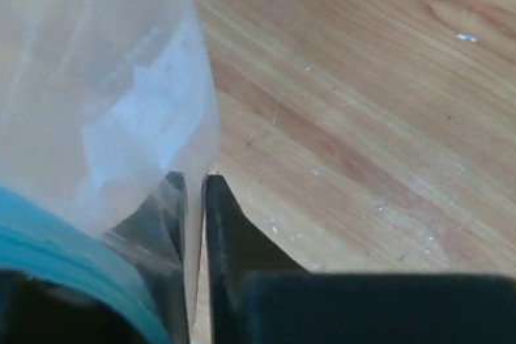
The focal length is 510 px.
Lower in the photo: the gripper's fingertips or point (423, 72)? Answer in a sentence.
The gripper's fingertips are lower in the photo.
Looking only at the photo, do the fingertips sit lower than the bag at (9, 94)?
Yes.
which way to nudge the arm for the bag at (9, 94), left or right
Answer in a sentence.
To grasp the bag at (9, 94), the jaws have to slide left.
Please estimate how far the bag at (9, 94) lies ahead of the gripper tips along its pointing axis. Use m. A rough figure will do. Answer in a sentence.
Counting only the direction the gripper points, the bag at (9, 94) is ahead of the jaw tips by 0.14 metres.
